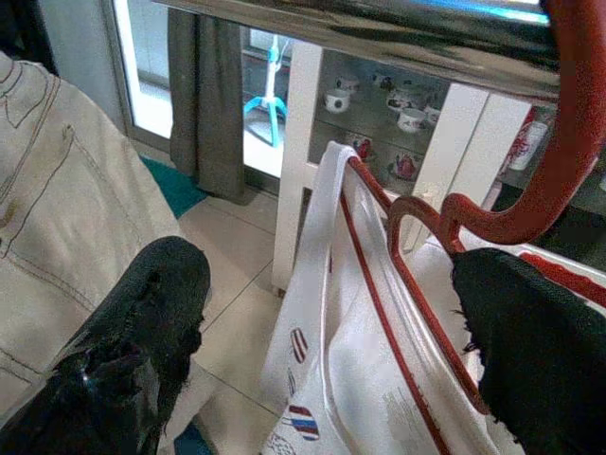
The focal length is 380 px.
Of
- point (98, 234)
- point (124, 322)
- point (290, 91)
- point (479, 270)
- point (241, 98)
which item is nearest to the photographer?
point (124, 322)

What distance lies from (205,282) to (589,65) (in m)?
0.089

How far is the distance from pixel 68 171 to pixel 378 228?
0.791ft

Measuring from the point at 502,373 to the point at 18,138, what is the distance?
294mm

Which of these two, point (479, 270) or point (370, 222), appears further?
point (370, 222)

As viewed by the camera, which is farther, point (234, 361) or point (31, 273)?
point (234, 361)

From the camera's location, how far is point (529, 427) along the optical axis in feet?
0.234

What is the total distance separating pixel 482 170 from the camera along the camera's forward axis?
682 millimetres

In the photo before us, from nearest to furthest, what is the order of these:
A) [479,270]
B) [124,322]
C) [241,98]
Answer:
[124,322]
[479,270]
[241,98]

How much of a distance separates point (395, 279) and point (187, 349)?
146 millimetres

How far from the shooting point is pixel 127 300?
7.0 centimetres

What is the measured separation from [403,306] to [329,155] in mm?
103

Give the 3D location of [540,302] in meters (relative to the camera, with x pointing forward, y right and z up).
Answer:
(0.071, 0.045, -0.015)

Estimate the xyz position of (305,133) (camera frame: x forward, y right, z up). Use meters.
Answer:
(0.846, 0.009, 0.199)

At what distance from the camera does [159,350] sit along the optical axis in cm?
7.0

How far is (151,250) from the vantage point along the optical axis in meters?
0.089

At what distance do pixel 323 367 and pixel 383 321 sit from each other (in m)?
0.080

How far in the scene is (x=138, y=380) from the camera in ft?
0.202

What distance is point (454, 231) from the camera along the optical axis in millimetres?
110

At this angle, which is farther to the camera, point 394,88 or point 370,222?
point 394,88

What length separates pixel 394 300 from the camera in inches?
8.18

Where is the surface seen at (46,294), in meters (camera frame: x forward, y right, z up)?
(0.261, -0.172, -0.048)

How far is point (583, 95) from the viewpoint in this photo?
63 mm
